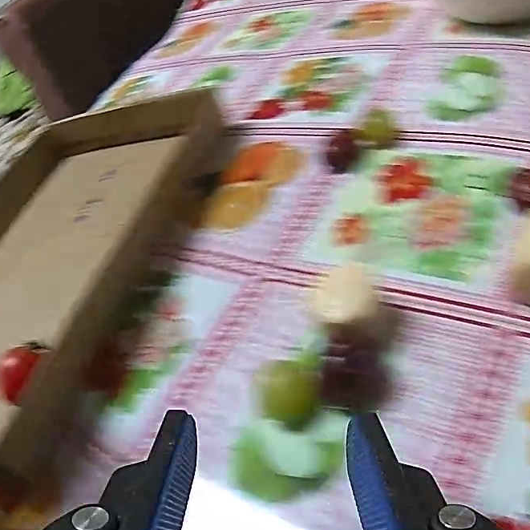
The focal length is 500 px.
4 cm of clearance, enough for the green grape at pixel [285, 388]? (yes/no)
yes
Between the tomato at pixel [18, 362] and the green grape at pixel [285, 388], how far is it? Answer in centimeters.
13.8
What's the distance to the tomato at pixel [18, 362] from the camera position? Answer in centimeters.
22.7
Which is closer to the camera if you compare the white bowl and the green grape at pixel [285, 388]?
green grape
